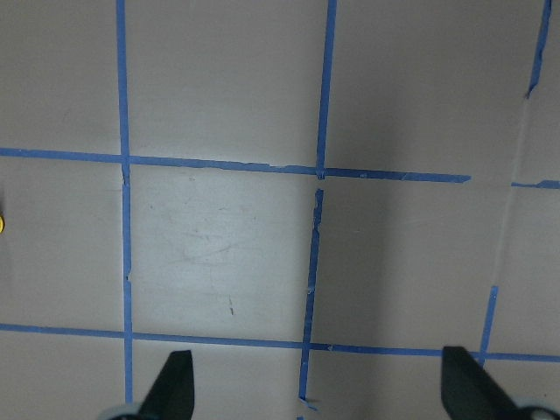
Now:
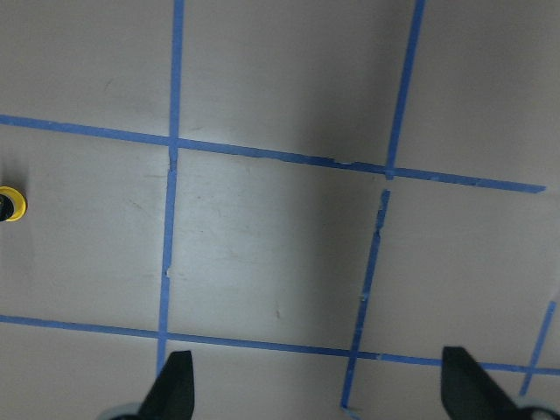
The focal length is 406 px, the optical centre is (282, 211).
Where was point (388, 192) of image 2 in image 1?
[321, 191]
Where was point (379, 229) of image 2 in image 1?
[317, 226]
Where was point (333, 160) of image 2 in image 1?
[268, 166]
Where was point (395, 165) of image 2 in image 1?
[325, 166]
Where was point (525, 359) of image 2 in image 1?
[476, 344]
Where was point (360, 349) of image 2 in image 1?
[311, 341]
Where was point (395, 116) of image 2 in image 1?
[319, 123]
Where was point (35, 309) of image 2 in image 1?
[16, 316]
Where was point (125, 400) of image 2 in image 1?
[100, 399]
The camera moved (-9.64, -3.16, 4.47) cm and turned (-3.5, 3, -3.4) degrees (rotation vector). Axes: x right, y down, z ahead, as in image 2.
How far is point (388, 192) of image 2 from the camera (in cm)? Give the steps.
Same point in image 1: (321, 191)
Lens distortion: small
With the camera's turn undone = (321, 191) rotated by (3.5, -3, 3.4) degrees = (302, 168)
Disparity in x = 302 - 388 = -86 px
Pixels from centre = 302 - 282 = 20 px
Depth = (focal length * move right - pixels from centre * move ahead) / disparity = (406 * (-9.64) - 20 * 4.47) / (-86) = (-3913.84 - 89.4) / (-86) = -4003.24 / (-86) = 46.5 cm
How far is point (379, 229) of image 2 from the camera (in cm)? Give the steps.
Same point in image 1: (317, 226)
Lens distortion: small
With the camera's turn undone = (317, 226) rotated by (3.5, -3, 3.4) degrees = (295, 203)
Disparity in x = 295 - 379 = -84 px
Pixels from centre = 295 - 282 = 13 px
Depth = (focal length * move right - pixels from centre * move ahead) / disparity = (406 * (-9.64) - 13 * 4.47) / (-84) = (-3913.84 - 58.11) / (-84) = -3971.95 / (-84) = 47.3 cm
